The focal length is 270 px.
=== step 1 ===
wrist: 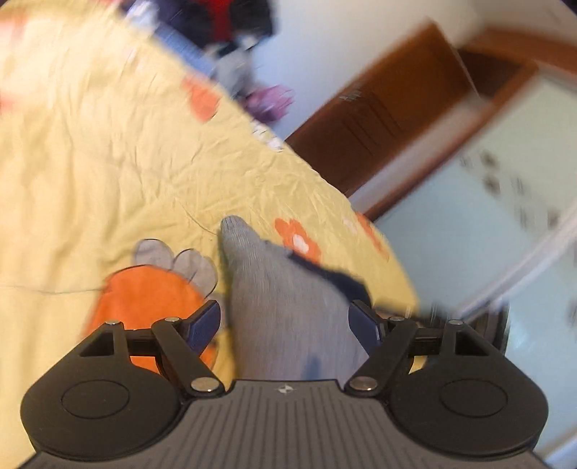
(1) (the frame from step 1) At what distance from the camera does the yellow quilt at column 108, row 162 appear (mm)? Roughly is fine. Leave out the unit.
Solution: 200
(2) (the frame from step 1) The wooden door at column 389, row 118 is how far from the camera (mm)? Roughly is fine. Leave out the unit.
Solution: 2202
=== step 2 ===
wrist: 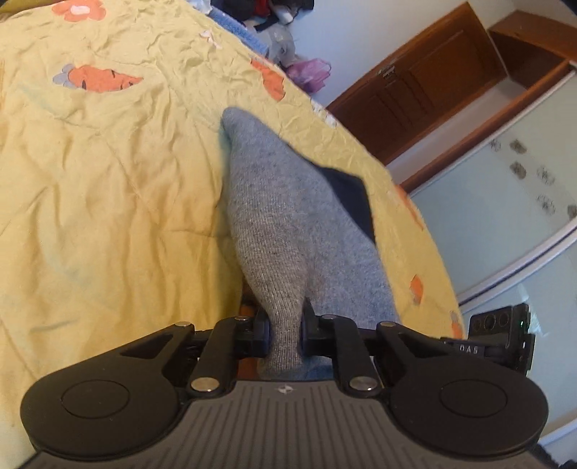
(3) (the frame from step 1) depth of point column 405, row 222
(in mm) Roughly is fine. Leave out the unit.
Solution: 1381
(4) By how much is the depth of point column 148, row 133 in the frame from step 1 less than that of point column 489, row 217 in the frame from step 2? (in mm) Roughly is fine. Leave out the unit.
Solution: 756
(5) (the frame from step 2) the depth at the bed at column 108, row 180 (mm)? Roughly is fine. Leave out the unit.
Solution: 151
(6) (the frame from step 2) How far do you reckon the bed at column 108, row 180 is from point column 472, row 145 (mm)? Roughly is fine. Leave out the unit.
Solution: 1725
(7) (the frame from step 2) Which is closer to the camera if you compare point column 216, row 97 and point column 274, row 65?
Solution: point column 216, row 97
